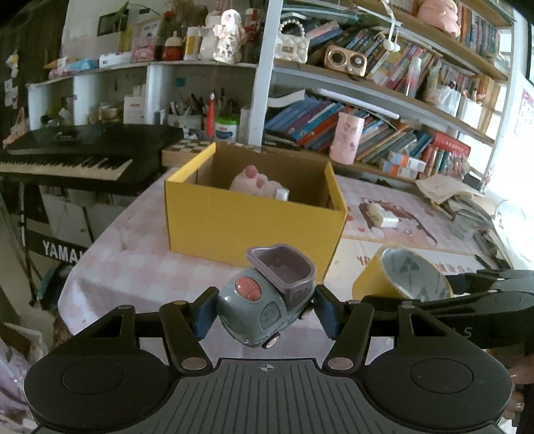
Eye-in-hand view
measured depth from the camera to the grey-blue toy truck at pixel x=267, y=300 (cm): 11
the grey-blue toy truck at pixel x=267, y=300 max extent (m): 0.06
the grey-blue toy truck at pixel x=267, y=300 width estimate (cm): 4
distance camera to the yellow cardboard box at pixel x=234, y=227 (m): 0.32
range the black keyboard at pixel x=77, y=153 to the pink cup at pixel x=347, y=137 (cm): 88
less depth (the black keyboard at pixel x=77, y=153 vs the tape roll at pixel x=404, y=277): tape roll
